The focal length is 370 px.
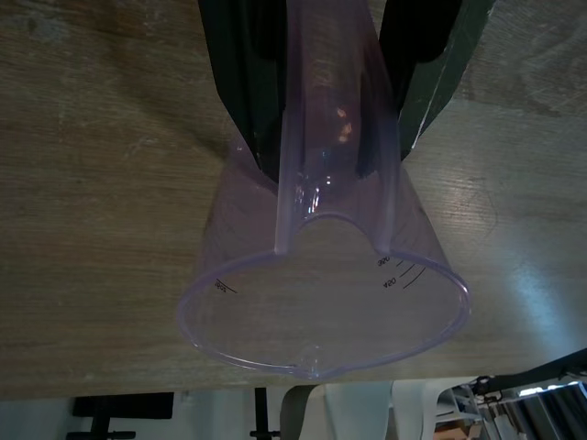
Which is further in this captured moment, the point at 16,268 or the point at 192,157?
the point at 16,268

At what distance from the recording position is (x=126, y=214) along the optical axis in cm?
23.4

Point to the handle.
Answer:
[335,118]

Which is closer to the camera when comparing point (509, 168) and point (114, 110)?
point (114, 110)

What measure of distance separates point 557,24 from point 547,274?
30.4 cm

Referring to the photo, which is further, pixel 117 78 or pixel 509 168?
pixel 509 168

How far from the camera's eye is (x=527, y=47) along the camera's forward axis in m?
0.174

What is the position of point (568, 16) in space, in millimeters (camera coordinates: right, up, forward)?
(120, 92, 164)

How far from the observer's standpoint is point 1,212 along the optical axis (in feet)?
0.717

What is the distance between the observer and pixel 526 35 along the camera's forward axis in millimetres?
169

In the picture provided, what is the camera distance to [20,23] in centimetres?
13.9

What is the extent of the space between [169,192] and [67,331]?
24.2 cm

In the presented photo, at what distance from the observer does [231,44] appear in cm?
6.5

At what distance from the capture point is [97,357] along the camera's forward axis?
43.5 centimetres

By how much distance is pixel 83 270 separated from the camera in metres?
0.279

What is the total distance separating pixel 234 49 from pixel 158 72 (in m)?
0.114

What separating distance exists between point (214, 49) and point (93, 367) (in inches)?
20.04

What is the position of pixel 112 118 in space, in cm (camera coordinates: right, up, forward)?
(-8.9, 5.1, 17.7)
